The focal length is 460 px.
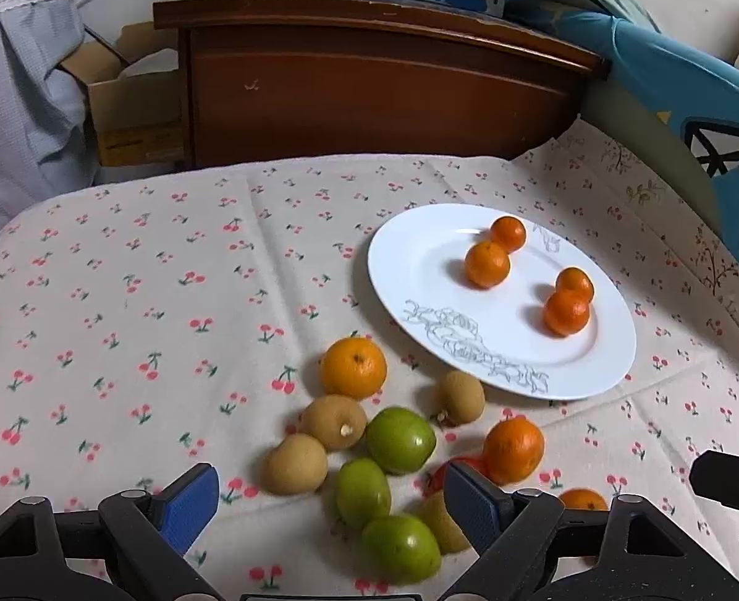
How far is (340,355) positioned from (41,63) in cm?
52.3

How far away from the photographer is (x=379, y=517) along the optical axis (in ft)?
0.552

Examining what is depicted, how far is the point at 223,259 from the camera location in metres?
0.312

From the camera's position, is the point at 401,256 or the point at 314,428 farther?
the point at 401,256

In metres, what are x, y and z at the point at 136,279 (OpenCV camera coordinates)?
(-0.157, -0.018, 0.285)

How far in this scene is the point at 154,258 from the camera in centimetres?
30.5

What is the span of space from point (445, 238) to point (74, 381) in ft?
0.927

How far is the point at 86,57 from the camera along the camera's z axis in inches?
20.83

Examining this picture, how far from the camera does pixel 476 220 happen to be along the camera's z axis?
1.255ft

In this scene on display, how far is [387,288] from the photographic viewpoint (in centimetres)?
29.2

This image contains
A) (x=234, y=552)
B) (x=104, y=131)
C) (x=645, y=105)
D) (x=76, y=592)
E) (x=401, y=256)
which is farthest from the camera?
(x=104, y=131)

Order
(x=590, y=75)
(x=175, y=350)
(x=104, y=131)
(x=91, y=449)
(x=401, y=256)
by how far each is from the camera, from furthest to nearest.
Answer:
(x=104, y=131), (x=590, y=75), (x=401, y=256), (x=175, y=350), (x=91, y=449)

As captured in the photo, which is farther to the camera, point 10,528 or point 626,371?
point 626,371

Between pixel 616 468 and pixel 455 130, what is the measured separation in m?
0.398

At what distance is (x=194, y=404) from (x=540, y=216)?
1.218ft

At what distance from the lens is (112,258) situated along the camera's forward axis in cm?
29.8

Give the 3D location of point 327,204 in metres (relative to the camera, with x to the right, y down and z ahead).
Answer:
(-0.034, -0.081, 0.382)

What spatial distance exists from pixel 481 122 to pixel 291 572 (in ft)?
1.597

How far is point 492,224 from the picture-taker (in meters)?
0.360

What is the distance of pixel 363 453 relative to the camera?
21.4 cm

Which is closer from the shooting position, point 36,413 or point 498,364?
point 36,413

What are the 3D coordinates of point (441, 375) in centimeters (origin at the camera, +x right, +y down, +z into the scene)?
(4.2, 4.2, 26.2)

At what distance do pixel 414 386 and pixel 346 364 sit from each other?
48 millimetres
